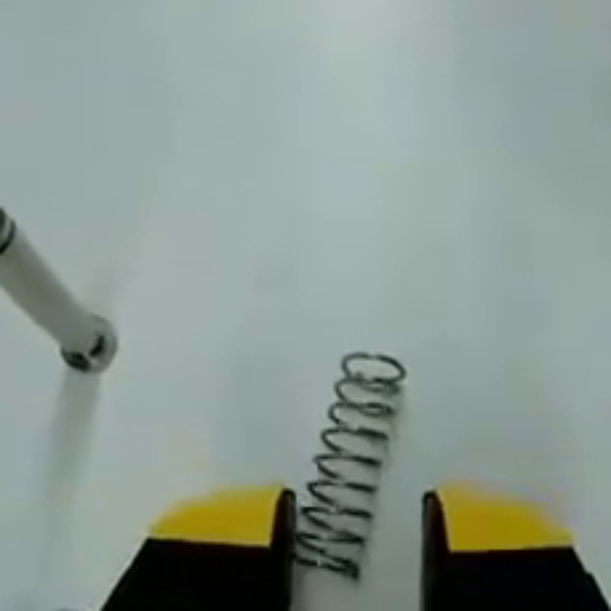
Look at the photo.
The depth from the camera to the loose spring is 12.8 centimetres.
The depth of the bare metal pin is 11.2 centimetres.
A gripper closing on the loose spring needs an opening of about 1.7 centimetres.
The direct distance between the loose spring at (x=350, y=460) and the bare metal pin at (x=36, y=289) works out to 8.4 centimetres.
